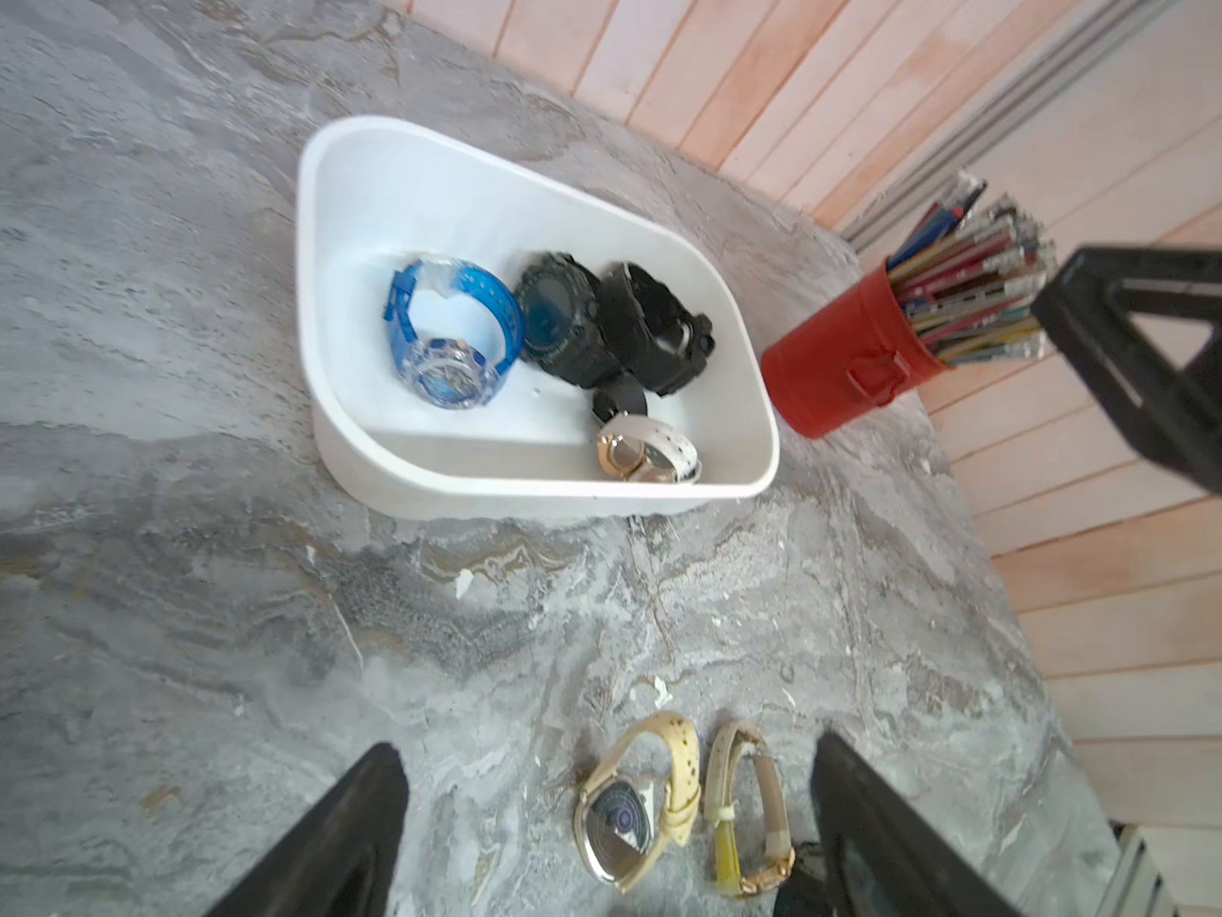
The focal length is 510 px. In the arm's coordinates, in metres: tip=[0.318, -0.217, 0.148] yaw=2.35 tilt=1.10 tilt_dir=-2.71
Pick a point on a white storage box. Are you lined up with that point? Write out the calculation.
White storage box: at (399, 192)
Where the gripper would land if lowered vertically: (410, 773)
Error right in the picture ≈ -0.059 m
Error up in the picture ≈ 0.219 m
Picture right, in the arm's axes = (cos(yaw), sin(yaw)) = (cos(2.35), sin(2.35)) = (-0.703, 0.711)
Picture up, in the arm's axes = (-sin(yaw), cos(yaw)) = (-0.711, -0.703)
Move = error right × picture right + error up × picture up = -0.059 × (-0.703, 0.711) + 0.219 × (-0.711, -0.703) = (-0.114, -0.196) m
Target = tip + move = (0.318, -0.217) + (-0.114, -0.196) = (0.204, -0.413) m
Length of the move = √((-0.114)² + (-0.196)²) = 0.227 m
Lined up (within 0.02 m)? 0.227 ≥ 0.02, so no
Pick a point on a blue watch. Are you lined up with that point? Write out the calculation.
Blue watch: at (450, 374)
Where the gripper would land if lowered vertically: (410, 773)
Error right in the picture ≈ -0.019 m (as if seen from straight overhead; perspective puts the point's pixel right of the landing spot)
Error up in the picture ≈ 0.146 m
Picture right, in the arm's axes = (cos(yaw), sin(yaw)) = (cos(2.35), sin(2.35)) = (-0.703, 0.711)
Picture up, in the arm's axes = (-sin(yaw), cos(yaw)) = (-0.711, -0.703)
Move = error right × picture right + error up × picture up = -0.019 × (-0.703, 0.711) + 0.146 × (-0.711, -0.703) = (-0.090, -0.116) m
Target = tip + move = (0.318, -0.217) + (-0.090, -0.116) = (0.228, -0.333) m
Length of the move = √((-0.090)² + (-0.116)²) = 0.147 m
Lined up (within 0.02 m)? 0.147 ≥ 0.02, so no
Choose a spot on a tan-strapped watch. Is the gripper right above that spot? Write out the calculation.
Tan-strapped watch: at (618, 838)
Where the gripper would land if lowered vertically: (410, 773)
Error right in the picture ≈ 0.092 m
Error up in the picture ≈ -0.022 m
Picture right, in the arm's axes = (cos(yaw), sin(yaw)) = (cos(2.35), sin(2.35)) = (-0.703, 0.711)
Picture up, in the arm's axes = (-sin(yaw), cos(yaw)) = (-0.711, -0.703)
Move = error right × picture right + error up × picture up = 0.092 × (-0.703, 0.711) + (-0.022) × (-0.711, -0.703) = (-0.049, 0.081) m
Target = tip + move = (0.318, -0.217) + (-0.049, 0.081) = (0.269, -0.136) m
Length of the move = √((-0.049)² + 0.081²) = 0.095 m
Lined up (within 0.02 m)? 0.095 ≥ 0.02, so no
